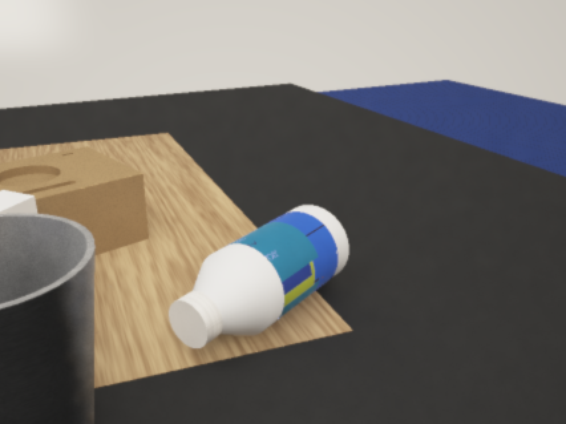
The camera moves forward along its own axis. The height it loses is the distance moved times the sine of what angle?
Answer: 23 deg
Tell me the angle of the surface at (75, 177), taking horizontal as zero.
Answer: 2 deg
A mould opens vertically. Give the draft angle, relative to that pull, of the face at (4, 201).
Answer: 89 deg
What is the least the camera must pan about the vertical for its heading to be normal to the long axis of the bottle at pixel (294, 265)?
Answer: 56 deg
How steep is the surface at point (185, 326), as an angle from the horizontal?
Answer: 90 deg
